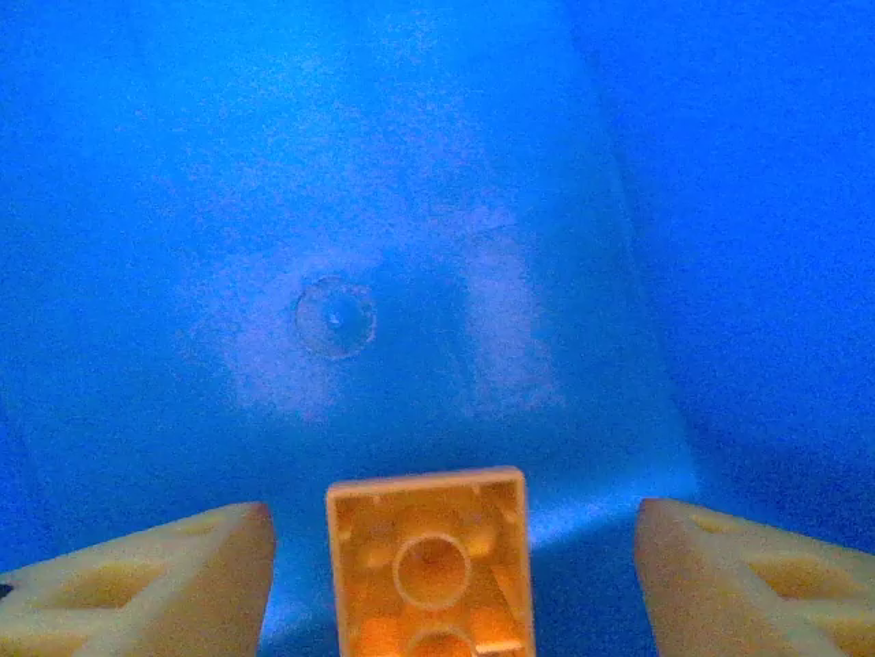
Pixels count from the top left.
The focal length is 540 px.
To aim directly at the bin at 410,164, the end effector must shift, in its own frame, up.
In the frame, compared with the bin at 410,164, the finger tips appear lower.
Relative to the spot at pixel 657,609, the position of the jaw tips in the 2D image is higher.
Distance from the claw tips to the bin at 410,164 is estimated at 7 centimeters.
